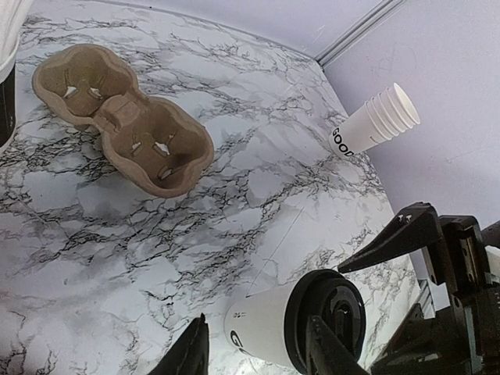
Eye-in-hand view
* **vertical error from the gripper's centerline to the brown pulp cup carrier near (155, 144), wrist view:** 20 millimetres up
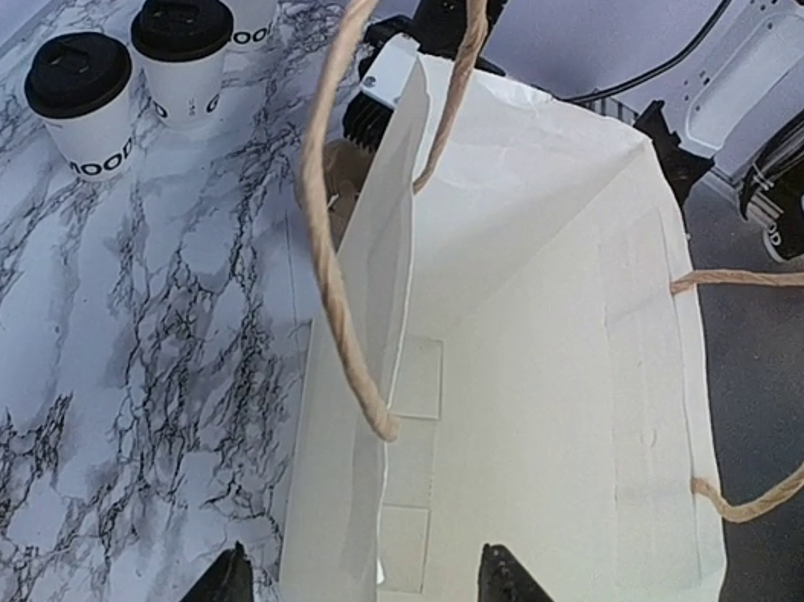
* **vertical error from the gripper's centerline to the lid near (183, 25), wrist view:** 145 millimetres up
